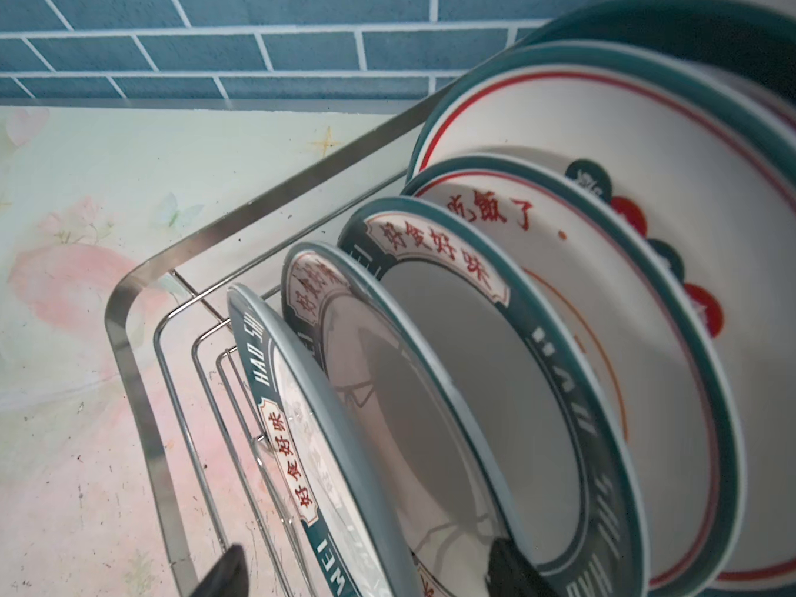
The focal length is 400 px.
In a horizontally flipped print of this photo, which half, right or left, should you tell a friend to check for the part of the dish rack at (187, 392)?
right
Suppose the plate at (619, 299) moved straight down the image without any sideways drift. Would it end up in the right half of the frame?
yes
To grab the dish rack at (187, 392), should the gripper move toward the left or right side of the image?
left
